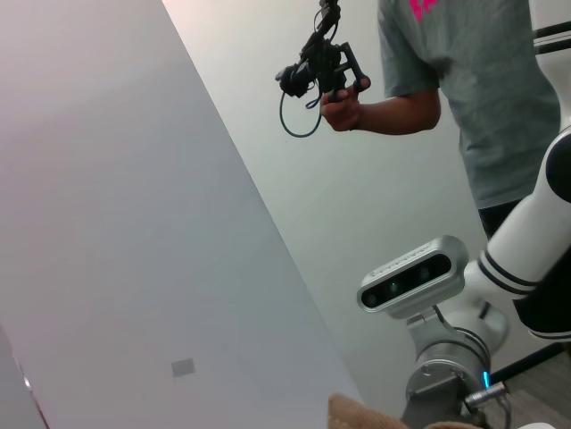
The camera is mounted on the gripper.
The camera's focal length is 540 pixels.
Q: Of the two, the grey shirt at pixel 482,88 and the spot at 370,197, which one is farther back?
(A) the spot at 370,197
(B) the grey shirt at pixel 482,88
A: A
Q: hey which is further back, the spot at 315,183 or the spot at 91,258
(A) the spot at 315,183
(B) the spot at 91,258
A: A
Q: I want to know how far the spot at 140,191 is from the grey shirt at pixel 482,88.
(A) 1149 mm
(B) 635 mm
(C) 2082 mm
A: B
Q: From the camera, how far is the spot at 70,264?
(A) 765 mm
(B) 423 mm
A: A
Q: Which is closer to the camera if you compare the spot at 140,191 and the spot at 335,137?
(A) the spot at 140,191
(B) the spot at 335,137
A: A
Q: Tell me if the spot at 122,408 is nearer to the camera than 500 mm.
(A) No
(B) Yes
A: A
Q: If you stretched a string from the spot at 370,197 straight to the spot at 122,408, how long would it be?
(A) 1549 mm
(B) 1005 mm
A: A
